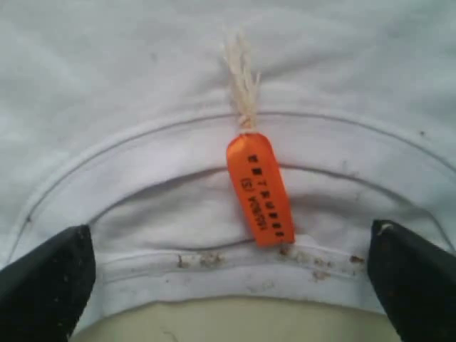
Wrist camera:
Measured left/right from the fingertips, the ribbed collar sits 2 centimetres to the left.
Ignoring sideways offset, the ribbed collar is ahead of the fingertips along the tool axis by 1 centimetre.
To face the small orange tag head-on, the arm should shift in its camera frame up.
